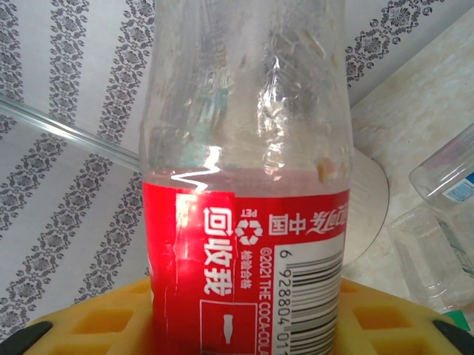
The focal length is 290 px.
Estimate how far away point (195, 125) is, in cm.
6.4
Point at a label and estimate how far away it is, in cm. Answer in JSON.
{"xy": [246, 269], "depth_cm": 5.5}
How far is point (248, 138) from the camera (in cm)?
6.1
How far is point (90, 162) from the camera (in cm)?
84.4
